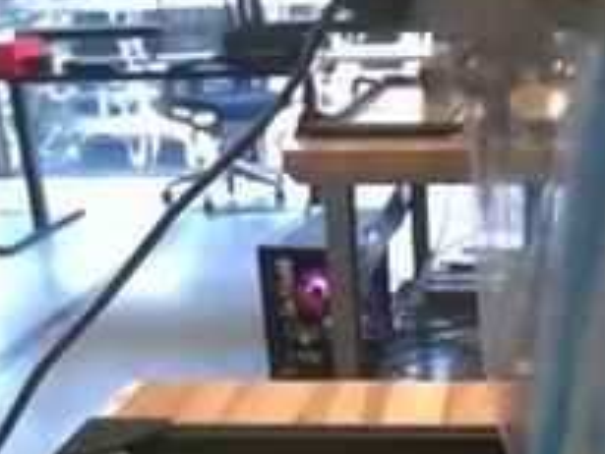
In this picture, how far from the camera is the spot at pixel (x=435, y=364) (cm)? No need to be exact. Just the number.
242
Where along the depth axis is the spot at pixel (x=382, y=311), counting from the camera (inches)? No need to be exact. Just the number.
97
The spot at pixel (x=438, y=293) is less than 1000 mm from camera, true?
no
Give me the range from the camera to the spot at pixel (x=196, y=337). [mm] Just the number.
3167
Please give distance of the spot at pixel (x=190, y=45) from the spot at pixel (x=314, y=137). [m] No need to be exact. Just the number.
2.20
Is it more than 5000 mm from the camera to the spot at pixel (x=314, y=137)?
no
